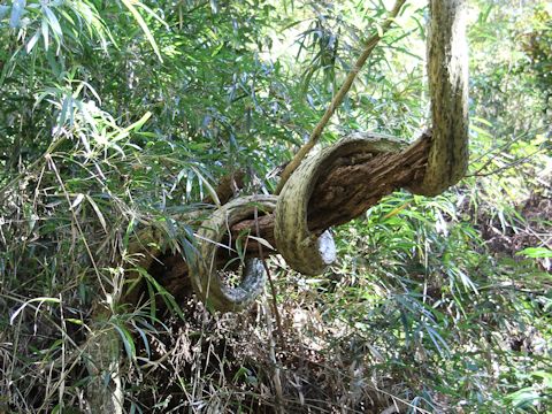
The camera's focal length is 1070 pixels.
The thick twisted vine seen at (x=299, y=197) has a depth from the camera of 12 ft.
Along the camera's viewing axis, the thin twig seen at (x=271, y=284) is 14 ft out.
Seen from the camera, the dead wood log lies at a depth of 12 ft.
